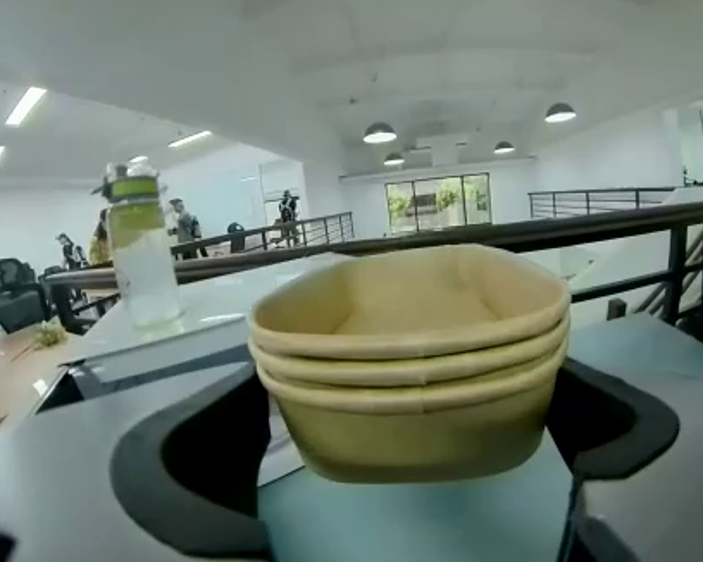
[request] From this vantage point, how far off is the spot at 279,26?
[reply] Approximately 239.2 cm.
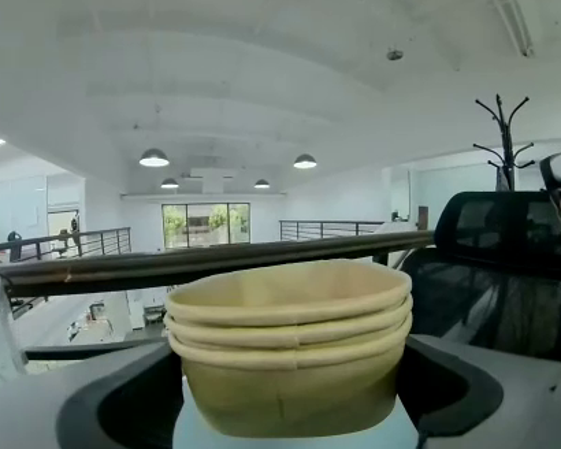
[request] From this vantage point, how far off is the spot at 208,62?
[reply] Approximately 278.0 cm.
